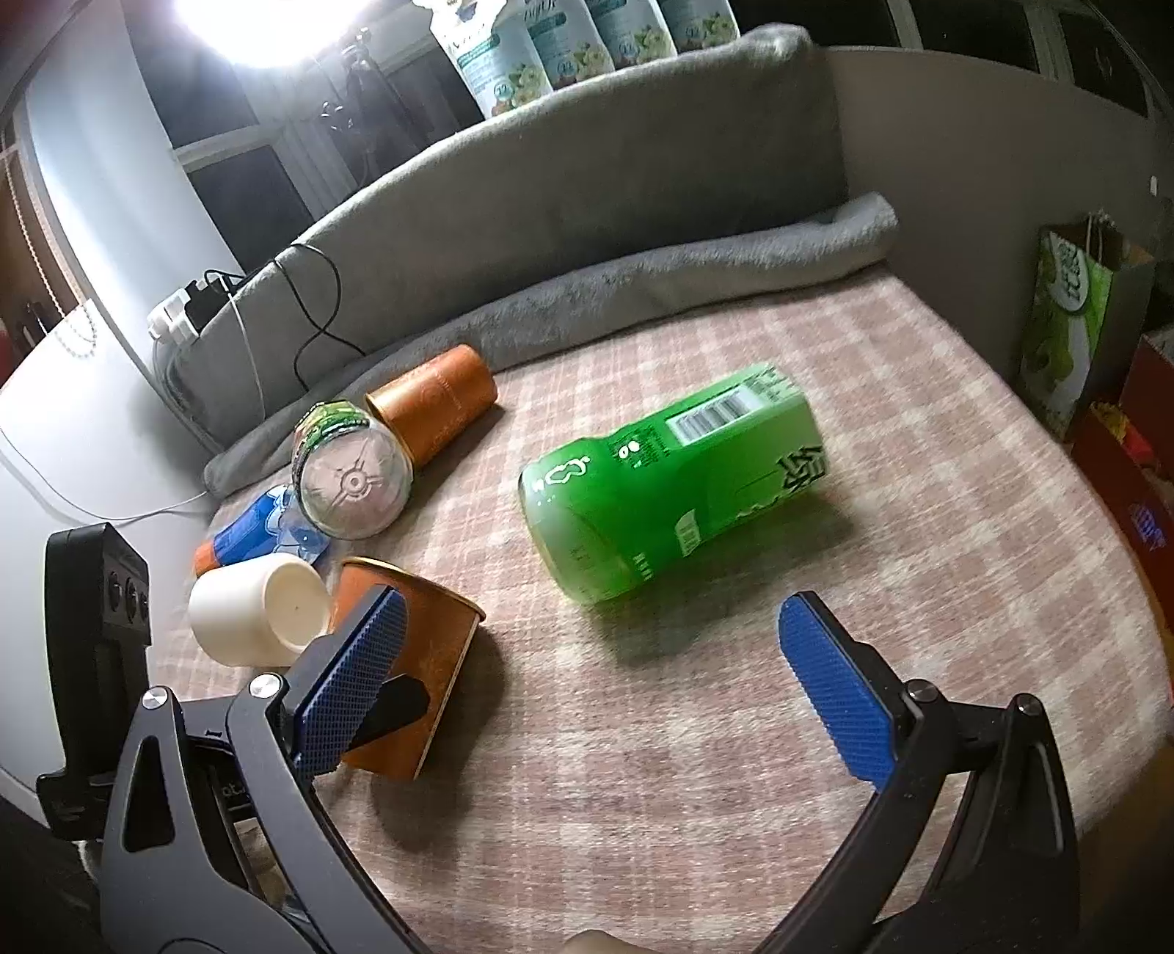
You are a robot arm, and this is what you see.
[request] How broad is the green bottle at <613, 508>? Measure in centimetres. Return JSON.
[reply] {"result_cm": 5.1}
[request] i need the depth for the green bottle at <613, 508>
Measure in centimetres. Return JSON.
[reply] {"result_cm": 15.2}
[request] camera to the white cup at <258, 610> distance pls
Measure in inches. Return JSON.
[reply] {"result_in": 7.2}
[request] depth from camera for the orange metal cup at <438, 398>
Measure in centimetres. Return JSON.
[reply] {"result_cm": 28.7}
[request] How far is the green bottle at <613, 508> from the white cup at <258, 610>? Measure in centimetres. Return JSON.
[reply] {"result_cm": 19.8}
